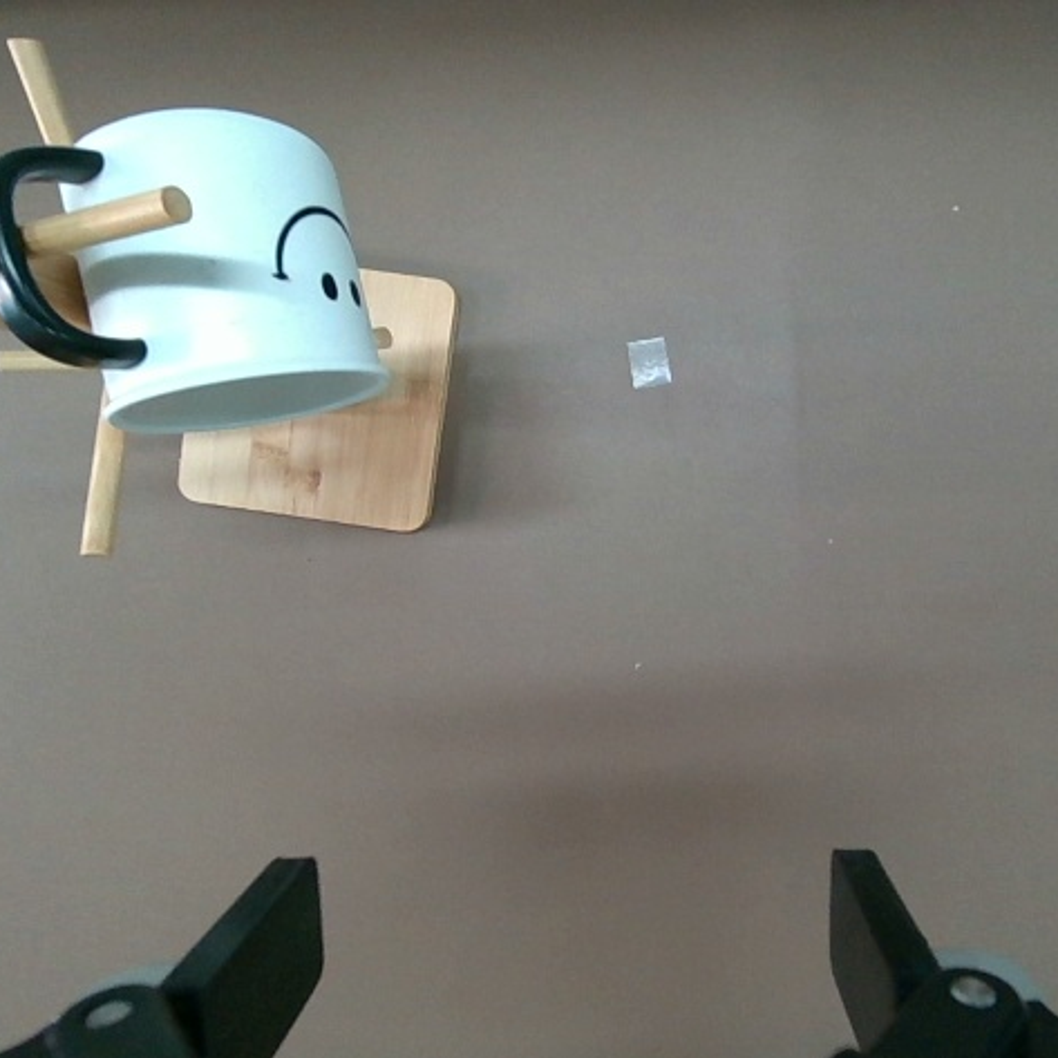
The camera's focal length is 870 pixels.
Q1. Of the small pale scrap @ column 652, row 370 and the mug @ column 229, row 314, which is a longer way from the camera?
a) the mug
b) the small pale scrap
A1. b

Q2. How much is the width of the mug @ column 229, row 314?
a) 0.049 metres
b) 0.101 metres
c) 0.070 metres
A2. b

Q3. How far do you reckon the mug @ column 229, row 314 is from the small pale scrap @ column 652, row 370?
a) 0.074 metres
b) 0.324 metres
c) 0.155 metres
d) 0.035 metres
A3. b

